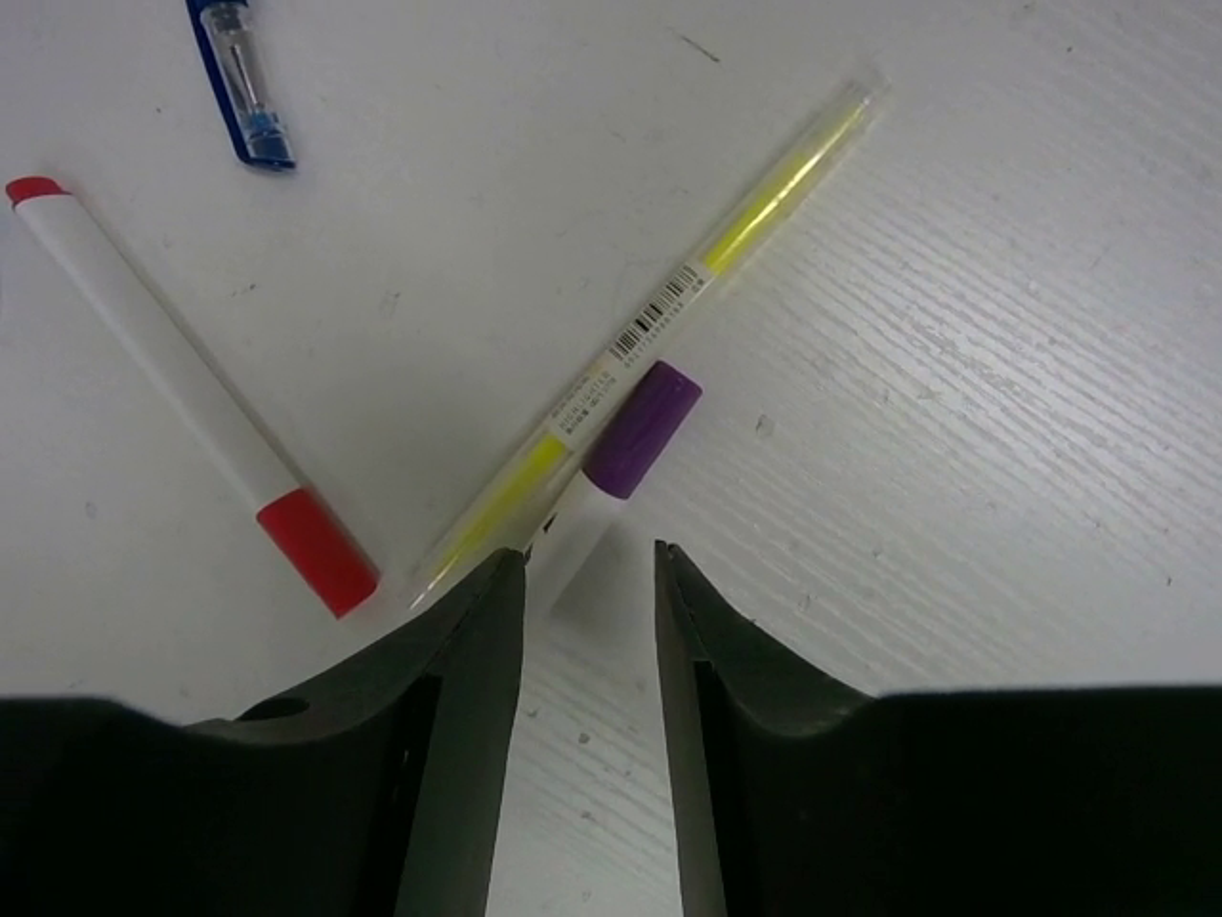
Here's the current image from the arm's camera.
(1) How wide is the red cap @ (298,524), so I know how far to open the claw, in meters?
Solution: roughly 0.013 meters
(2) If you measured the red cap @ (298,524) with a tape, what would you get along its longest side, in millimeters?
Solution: roughly 30 millimeters
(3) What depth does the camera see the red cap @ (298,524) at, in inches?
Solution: roughly 6.8 inches
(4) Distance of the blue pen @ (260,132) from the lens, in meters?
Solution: roughly 0.164 meters
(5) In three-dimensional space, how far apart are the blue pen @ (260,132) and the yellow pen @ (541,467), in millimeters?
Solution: roughly 96 millimeters
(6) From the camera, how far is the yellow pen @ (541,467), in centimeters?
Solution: roughly 17.2 centimeters
